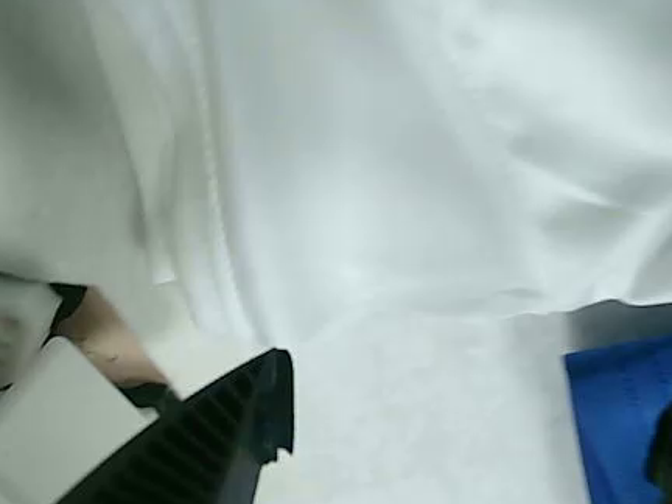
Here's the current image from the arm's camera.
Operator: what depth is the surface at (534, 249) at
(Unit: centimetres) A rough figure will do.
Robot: 18 cm.
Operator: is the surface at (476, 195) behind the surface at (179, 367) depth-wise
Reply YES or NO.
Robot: NO.
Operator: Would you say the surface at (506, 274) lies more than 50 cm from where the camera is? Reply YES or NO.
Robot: NO.
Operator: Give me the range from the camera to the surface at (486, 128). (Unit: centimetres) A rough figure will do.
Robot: 16 cm.
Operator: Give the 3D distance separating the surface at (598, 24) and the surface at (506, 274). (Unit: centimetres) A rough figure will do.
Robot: 6 cm.
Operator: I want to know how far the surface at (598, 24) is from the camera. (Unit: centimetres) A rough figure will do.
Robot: 15 cm.
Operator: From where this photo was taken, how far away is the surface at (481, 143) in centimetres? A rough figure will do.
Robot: 16 cm.
